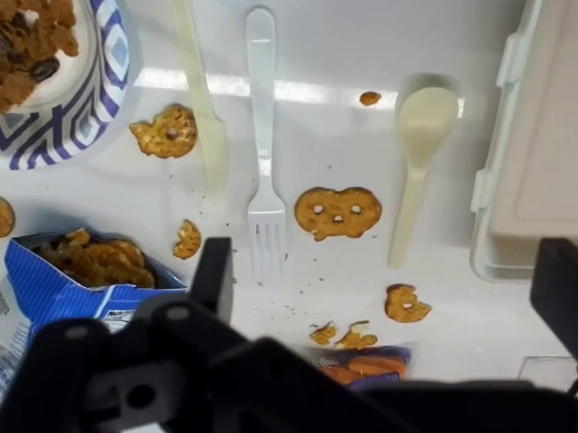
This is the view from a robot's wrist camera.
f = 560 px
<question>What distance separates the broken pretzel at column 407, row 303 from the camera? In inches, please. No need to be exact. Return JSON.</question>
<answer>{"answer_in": 18}</answer>
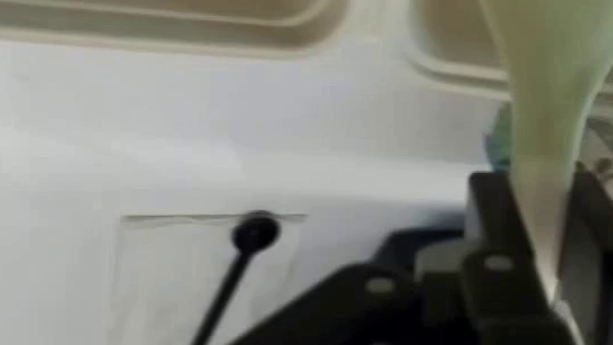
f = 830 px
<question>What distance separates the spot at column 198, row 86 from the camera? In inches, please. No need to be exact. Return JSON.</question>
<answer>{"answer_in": 12}</answer>
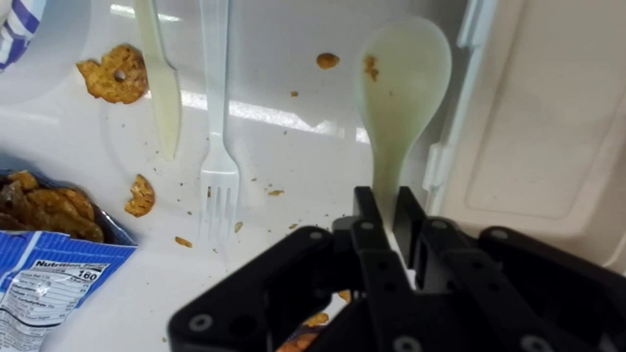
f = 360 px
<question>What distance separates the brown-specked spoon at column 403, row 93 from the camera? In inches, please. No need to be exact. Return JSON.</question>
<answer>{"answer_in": 6}</answer>
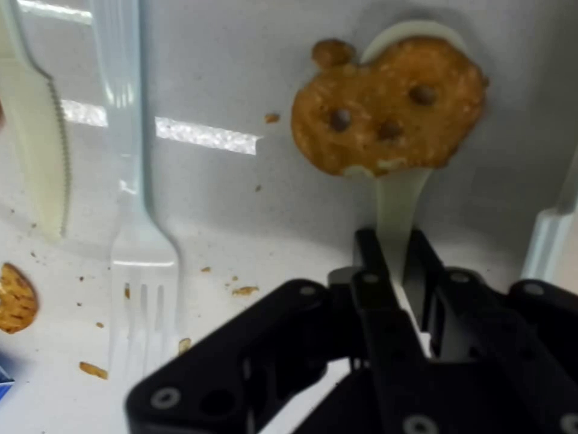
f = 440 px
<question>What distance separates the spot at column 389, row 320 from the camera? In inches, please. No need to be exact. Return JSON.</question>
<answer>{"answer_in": 4}</answer>
